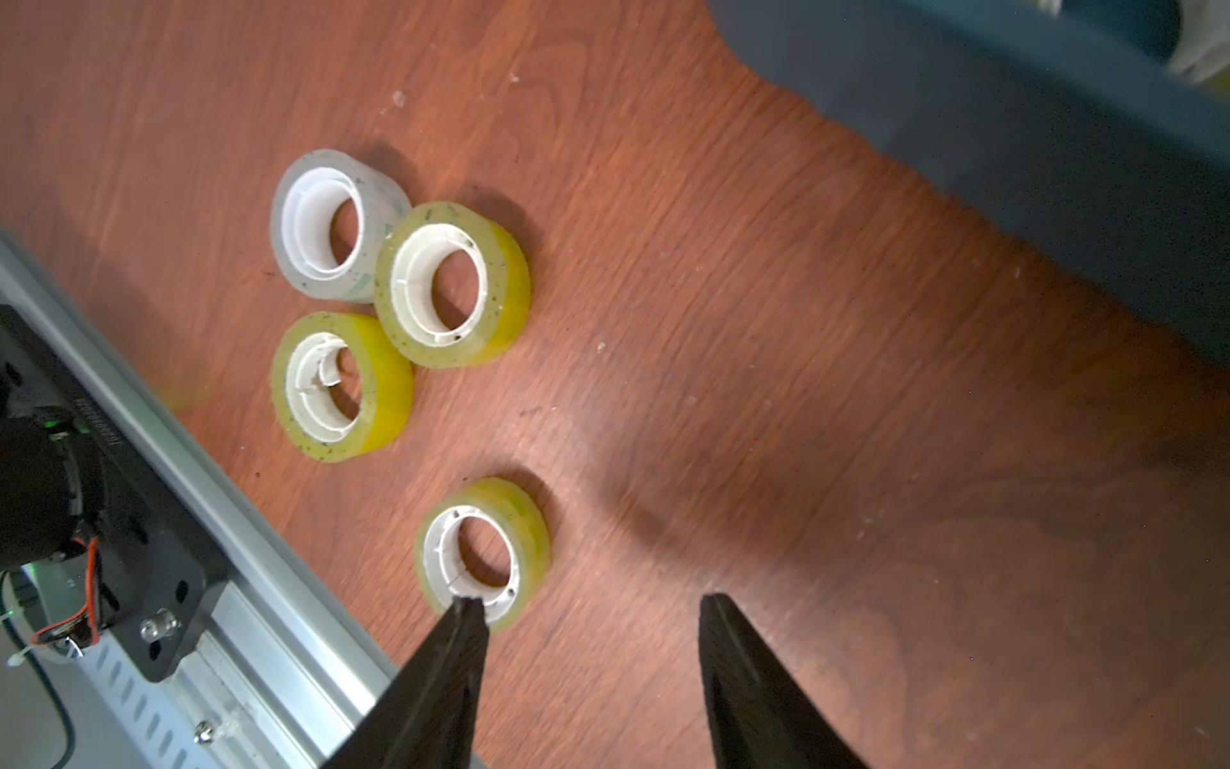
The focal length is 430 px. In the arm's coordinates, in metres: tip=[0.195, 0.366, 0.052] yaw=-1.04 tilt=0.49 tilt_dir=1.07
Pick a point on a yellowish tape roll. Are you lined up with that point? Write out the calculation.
Yellowish tape roll: at (442, 228)
Spot straight below the gripper: (639, 546)
Gap right in the image ≈ -0.061 m
Gap up in the image ≈ 0.092 m
Image right, in the arm's axes = (cos(yaw), sin(yaw)) = (cos(-1.04), sin(-1.04)) = (0.506, -0.862)
Image up, in the arm's axes = (-sin(yaw), cos(yaw)) = (0.862, 0.506)
Move = gap right × image right + gap up × image up = -0.061 × (0.506, -0.862) + 0.092 × (0.862, 0.506) = (0.048, 0.099) m
Goal = tip + move = (0.195, 0.366) + (0.048, 0.099) = (0.243, 0.465) m
Distance to move = √(0.048² + 0.099²) = 0.110 m
Lined up (within 0.02 m)? 0.110 ≥ 0.02, so no
